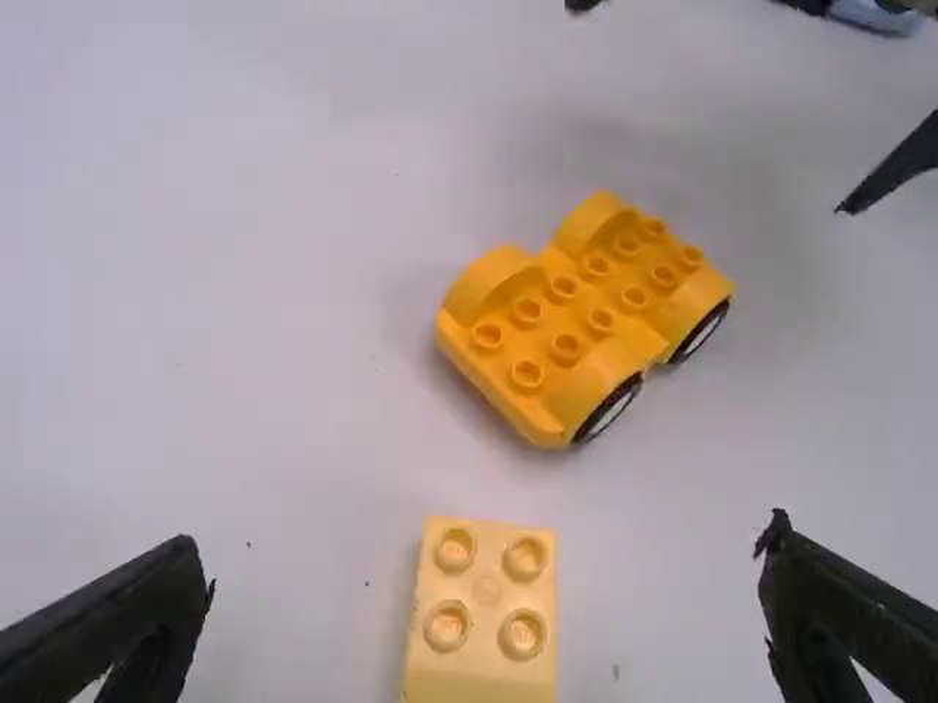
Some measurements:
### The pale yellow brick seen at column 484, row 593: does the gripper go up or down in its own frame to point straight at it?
down

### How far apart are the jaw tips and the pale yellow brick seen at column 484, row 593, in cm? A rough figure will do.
4

